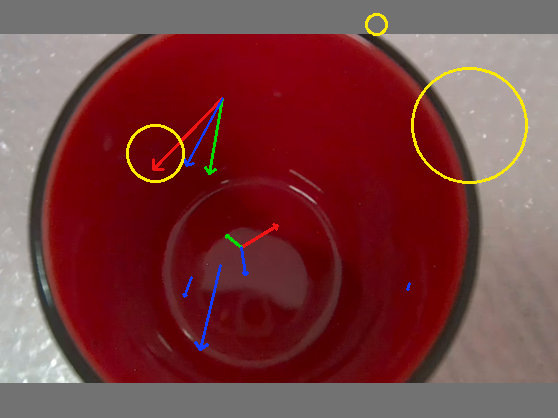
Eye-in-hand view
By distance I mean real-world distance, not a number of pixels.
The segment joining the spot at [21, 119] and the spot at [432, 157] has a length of 0.18 metres.
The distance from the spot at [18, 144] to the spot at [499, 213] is 0.22 metres.
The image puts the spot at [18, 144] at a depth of 0.17 metres.
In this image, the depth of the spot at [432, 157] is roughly 0.08 metres.
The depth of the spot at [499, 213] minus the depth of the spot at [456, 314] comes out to 0.10 metres.
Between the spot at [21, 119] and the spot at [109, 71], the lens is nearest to the spot at [109, 71].
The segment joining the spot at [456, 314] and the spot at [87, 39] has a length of 0.19 metres.
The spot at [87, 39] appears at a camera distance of 0.18 metres.
